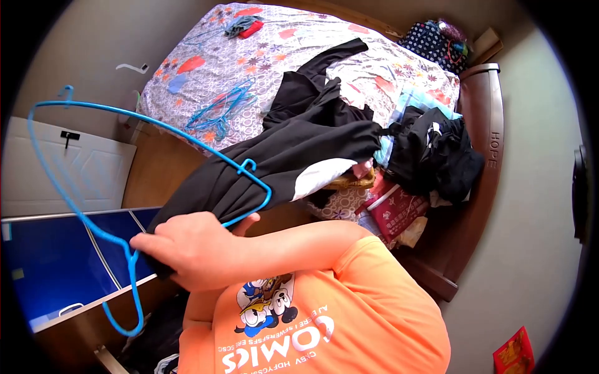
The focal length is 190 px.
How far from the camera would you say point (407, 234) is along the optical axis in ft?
2.510

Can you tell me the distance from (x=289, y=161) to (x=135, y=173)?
176.9cm

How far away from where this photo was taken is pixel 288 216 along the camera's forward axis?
4.927 ft

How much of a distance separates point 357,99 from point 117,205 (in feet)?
7.875

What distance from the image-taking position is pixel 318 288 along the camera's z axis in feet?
0.779

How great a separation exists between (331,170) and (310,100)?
0.472 m

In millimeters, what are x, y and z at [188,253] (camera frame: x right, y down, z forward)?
(-96, 54, 150)

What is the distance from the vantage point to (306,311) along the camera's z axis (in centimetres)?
21.7

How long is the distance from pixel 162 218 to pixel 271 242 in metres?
0.137

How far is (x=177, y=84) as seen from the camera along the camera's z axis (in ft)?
2.990

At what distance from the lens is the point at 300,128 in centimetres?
43.8

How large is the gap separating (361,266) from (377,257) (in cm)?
2.7

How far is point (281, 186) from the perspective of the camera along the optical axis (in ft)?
1.156

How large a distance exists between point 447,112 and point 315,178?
2.721 feet

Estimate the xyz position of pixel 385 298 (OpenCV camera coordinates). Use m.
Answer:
(0.108, 0.125, 0.188)

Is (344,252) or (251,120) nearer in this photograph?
(344,252)

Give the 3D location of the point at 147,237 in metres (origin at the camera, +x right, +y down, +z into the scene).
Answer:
(-0.146, 0.042, 0.146)

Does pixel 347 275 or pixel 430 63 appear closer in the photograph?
pixel 347 275

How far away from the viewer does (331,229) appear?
0.278 m

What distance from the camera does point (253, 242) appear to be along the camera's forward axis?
8.70 inches

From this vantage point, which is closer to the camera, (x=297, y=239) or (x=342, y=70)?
(x=297, y=239)
